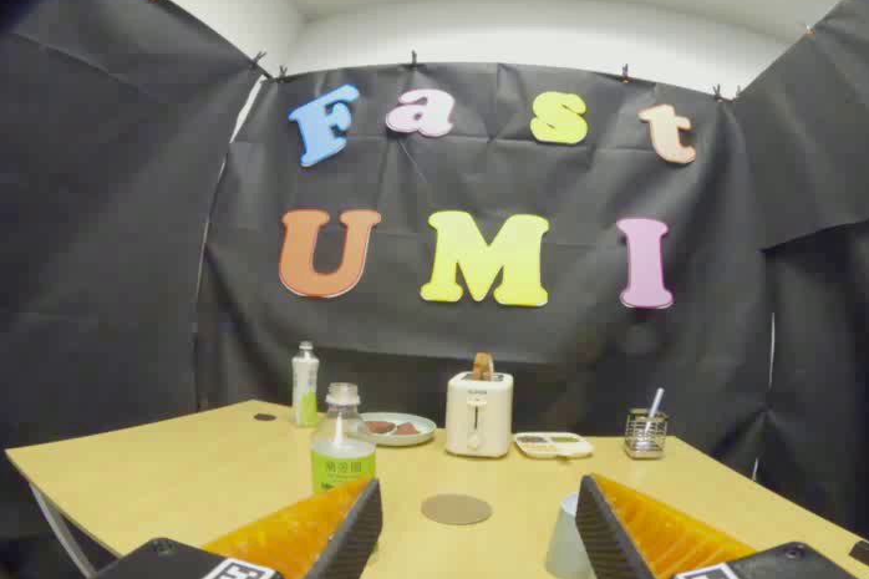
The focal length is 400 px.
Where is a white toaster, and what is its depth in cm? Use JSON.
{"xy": [479, 397], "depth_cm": 76.1}
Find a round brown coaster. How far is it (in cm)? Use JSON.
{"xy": [452, 507], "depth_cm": 51.5}
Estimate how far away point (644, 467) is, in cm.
68.8
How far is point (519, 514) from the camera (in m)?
0.498
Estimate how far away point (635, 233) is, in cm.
111.5
